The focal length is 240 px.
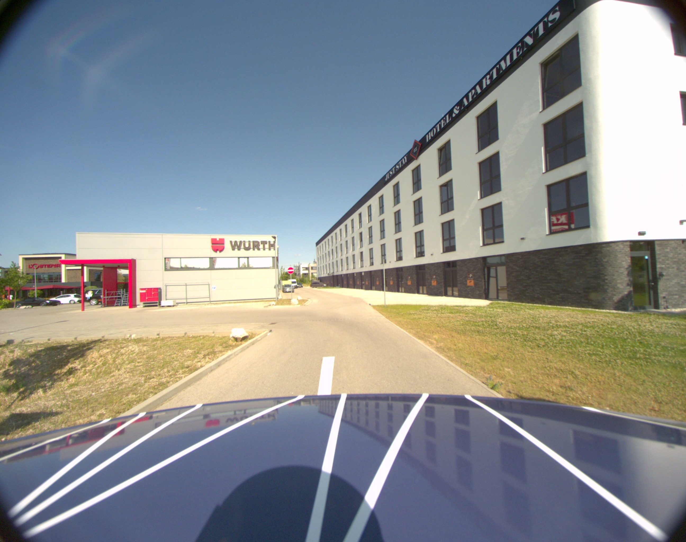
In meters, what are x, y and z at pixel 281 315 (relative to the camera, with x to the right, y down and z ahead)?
(-3.76, 2.49, 14.32)

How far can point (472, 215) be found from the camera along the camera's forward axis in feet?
55.0

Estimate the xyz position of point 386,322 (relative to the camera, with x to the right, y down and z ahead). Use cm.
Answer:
(181, 210, 1042)

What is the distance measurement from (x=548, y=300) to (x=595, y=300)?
1905mm

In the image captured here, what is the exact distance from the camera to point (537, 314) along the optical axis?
10.2 metres

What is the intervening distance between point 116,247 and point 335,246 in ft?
130

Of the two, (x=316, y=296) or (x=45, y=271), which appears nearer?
(x=316, y=296)

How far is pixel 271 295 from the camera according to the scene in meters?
24.6

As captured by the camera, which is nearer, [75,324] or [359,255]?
[75,324]

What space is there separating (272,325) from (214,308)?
1008cm

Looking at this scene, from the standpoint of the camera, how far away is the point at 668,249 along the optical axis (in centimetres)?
999

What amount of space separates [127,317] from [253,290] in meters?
9.89

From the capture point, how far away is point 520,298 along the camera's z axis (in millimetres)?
13619

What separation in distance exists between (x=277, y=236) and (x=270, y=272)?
380cm

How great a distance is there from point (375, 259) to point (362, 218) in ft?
26.6

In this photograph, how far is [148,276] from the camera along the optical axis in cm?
2184

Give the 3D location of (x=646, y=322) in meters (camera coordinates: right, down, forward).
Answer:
(9.85, 1.58, 7.84)

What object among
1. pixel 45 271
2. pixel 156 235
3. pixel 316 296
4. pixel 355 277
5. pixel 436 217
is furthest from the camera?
pixel 45 271

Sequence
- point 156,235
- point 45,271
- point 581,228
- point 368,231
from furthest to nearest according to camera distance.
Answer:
point 45,271, point 368,231, point 156,235, point 581,228

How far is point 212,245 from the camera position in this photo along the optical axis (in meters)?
23.3

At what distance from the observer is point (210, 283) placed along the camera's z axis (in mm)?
23175

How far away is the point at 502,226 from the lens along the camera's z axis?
14.7 metres

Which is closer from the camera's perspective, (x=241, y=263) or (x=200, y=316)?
(x=200, y=316)
